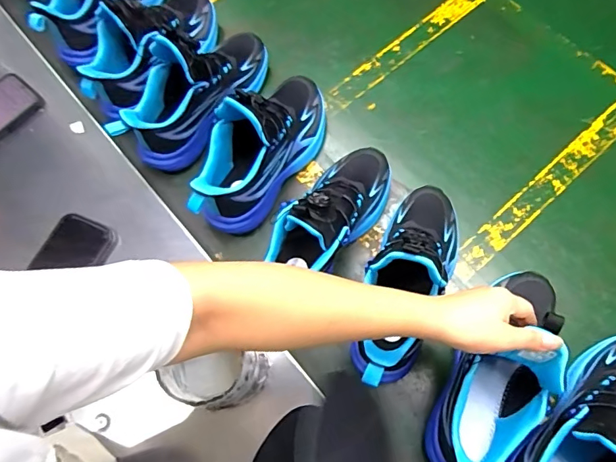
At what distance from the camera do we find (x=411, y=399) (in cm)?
52.2

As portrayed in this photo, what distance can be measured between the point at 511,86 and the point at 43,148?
2.224 ft

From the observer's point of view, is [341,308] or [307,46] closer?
[341,308]

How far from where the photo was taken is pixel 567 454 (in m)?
0.465

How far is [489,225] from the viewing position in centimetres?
56.9

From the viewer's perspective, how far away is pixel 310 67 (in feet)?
2.226

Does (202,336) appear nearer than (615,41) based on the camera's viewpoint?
Yes

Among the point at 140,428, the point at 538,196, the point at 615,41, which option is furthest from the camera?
the point at 615,41

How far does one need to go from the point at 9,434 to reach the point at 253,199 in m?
0.369

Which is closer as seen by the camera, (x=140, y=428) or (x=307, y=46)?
(x=140, y=428)

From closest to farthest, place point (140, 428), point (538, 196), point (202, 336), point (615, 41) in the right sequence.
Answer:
1. point (202, 336)
2. point (140, 428)
3. point (538, 196)
4. point (615, 41)

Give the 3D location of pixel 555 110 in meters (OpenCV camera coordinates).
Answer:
(0.353, -0.171, 0.614)

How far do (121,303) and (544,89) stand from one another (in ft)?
2.044

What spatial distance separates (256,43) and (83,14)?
240 millimetres

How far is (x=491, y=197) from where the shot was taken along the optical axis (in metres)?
0.582

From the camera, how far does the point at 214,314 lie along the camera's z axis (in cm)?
31.2

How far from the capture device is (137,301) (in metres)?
0.288

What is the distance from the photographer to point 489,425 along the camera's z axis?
1.513ft

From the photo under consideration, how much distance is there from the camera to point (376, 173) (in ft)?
1.821

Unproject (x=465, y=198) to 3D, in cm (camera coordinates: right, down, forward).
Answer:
(21.1, -4.3, 58.5)

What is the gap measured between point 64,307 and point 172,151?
39.2 centimetres

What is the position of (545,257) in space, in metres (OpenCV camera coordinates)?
(0.300, 0.034, 0.545)

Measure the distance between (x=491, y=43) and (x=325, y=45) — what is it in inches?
10.02
